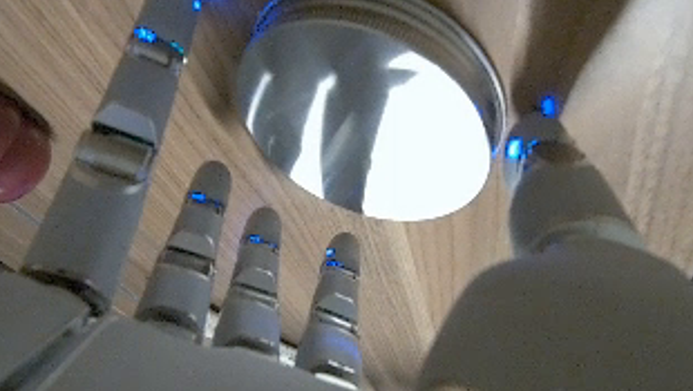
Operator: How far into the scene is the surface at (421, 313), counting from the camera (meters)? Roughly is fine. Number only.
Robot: 0.29
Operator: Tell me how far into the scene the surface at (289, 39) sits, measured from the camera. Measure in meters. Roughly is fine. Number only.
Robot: 0.13
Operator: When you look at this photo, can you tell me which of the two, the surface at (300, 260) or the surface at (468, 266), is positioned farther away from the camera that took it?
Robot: surface at (300, 260)
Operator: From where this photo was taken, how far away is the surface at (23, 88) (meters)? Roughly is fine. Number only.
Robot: 0.24
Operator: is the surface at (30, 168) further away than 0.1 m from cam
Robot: Yes
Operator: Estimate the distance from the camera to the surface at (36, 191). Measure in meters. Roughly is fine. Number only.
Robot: 0.37
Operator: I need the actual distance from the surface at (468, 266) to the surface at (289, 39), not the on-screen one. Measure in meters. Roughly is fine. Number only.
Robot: 0.14
